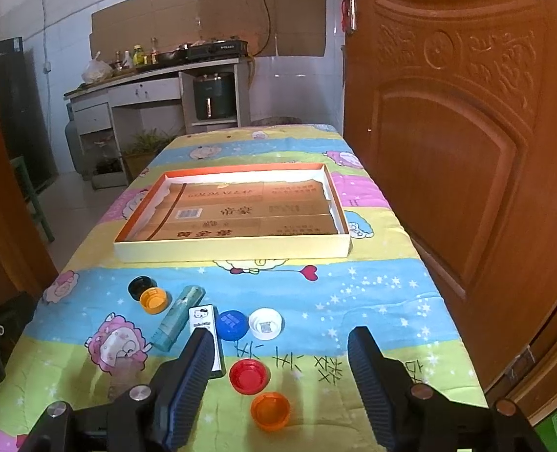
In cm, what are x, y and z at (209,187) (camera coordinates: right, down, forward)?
(-12.6, -7.2, 53.6)

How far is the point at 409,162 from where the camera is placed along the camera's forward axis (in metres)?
0.709

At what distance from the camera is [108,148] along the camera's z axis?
181.7cm

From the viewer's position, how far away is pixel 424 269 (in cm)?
33.7

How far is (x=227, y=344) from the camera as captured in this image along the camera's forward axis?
0.259 m

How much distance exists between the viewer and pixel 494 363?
1.594 feet

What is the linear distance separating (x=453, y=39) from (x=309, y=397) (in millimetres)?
661

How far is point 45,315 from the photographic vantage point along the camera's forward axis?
0.280 m

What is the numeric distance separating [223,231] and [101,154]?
6.424 feet

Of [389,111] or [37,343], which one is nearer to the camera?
[37,343]

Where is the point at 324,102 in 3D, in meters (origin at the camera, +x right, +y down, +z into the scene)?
(0.325, -0.902, 2.035)

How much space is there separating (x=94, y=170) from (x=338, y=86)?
1.878 m

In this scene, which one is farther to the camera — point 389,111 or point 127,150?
point 127,150

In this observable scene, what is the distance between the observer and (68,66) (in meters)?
1.845

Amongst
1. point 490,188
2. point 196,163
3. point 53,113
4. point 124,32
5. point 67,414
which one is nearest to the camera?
point 67,414

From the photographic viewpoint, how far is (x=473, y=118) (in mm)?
470

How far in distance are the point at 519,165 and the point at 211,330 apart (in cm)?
54.2

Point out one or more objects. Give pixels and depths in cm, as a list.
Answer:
- shallow box (233, 251): 35.3 cm
- lighter (204, 313): 27.8 cm
- teal tube (179, 317): 27.4 cm
